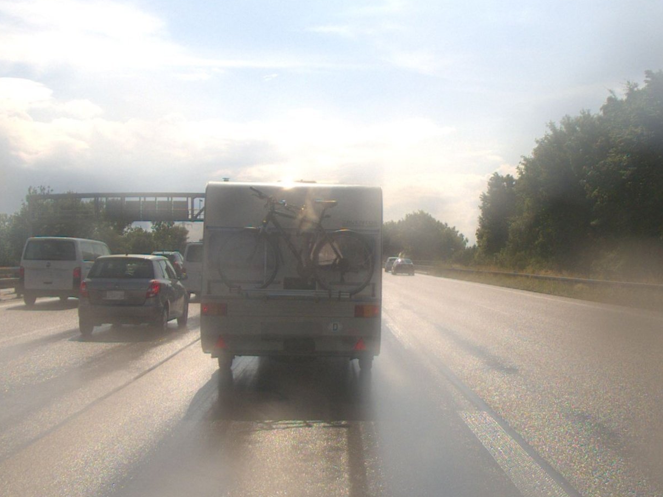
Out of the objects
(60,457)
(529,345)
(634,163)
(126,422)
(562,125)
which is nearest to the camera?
(60,457)

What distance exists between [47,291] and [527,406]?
19.5m

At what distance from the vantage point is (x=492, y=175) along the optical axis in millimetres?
79414

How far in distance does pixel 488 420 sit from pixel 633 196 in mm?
33512

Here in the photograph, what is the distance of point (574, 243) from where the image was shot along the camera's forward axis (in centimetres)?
5125

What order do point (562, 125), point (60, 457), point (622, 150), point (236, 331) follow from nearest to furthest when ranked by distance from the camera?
1. point (60, 457)
2. point (236, 331)
3. point (622, 150)
4. point (562, 125)

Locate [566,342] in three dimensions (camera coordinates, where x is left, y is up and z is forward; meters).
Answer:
(-4.32, -1.65, 16.17)

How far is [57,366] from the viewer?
12151 millimetres

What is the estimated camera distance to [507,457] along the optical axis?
6.68m

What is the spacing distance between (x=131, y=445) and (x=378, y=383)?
386cm

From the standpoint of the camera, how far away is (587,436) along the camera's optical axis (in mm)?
7518

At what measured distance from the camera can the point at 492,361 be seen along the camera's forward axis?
43.2 ft

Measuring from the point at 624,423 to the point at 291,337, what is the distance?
12.6ft

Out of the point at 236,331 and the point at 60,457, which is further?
the point at 236,331

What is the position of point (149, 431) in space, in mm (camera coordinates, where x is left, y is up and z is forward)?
(1577, -1512, 7711)

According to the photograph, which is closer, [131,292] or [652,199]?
[131,292]

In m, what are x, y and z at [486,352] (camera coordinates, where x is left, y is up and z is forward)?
(-2.46, -1.58, 13.99)

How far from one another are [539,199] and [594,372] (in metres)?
42.3

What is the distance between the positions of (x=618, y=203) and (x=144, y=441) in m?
41.0

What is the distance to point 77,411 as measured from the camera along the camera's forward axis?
339 inches

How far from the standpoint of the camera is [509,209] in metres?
76.6

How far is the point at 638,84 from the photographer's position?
1565 inches

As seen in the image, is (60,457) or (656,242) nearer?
(60,457)
